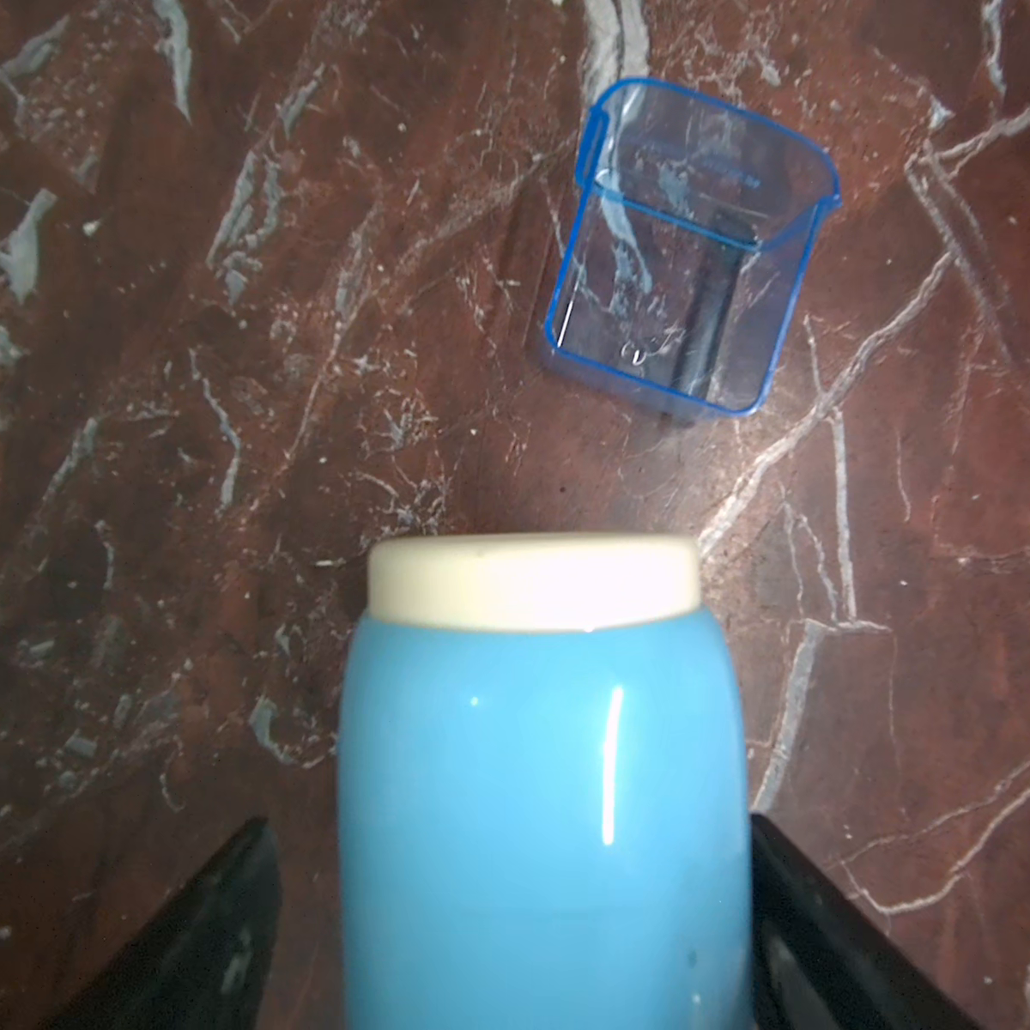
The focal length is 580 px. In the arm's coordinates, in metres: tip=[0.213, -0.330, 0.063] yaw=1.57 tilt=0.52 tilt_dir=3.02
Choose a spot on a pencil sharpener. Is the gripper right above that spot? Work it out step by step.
Pencil sharpener: at (542, 758)
Going straight down, the gripper lands at: (505, 837)
Offset right in the image ~ 0.002 m
Offset up in the image ~ 0.024 m
Image right, in the arm's axes = (cos(yaw), sin(yaw)) = (cos(1.57), sin(1.57)) = (0.001, 1.000)
Image up, in the arm's axes = (-sin(yaw), cos(yaw)) = (-1.000, 0.001)
Move = offset right * image right + offset up * image up = 0.002 * (0.001, 1.000) + 0.024 * (-1.000, 0.001) = (-0.024, 0.002) m
Goal = tip + move = (0.213, -0.330) + (-0.024, 0.002) = (0.189, -0.328) m
Distance to move = sqrt((-0.024)**2 + 0.002**2) = 0.024 m
Lined up (within 0.02 m)? 0.024 >= 0.02, so no
